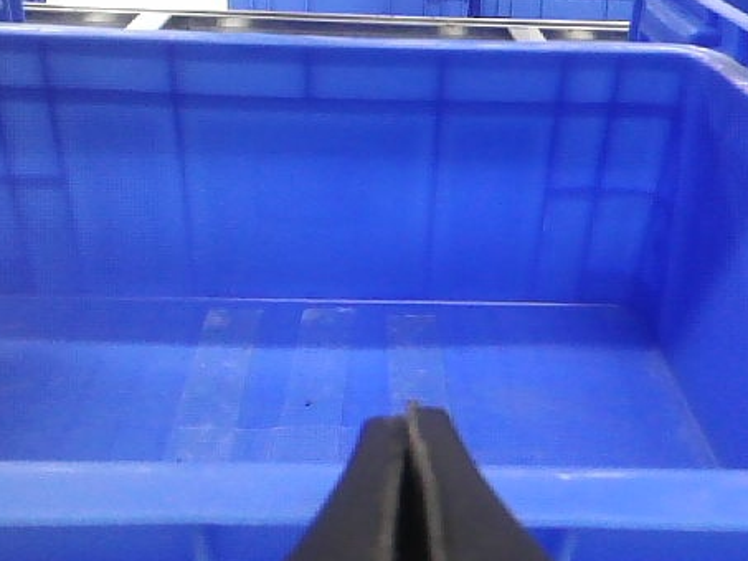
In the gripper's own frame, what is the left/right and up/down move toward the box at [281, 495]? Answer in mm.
left by 21 millimeters, then down by 18 millimeters
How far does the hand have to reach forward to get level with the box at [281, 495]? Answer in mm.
19 millimeters
